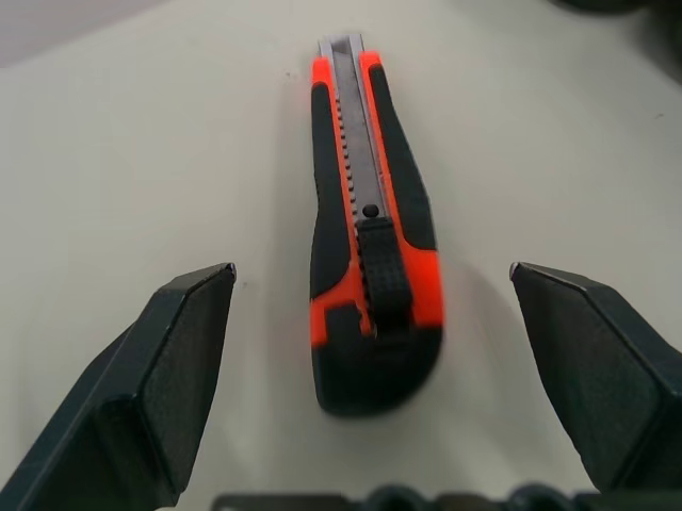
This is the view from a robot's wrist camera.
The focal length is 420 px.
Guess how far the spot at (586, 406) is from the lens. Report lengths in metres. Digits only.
0.073
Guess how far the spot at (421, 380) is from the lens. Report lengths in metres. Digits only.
0.109
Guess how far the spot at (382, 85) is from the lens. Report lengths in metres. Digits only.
0.157
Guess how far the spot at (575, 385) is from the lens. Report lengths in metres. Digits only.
0.076
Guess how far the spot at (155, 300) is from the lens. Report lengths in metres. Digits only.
0.073
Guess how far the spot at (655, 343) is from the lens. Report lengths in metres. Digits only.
0.064
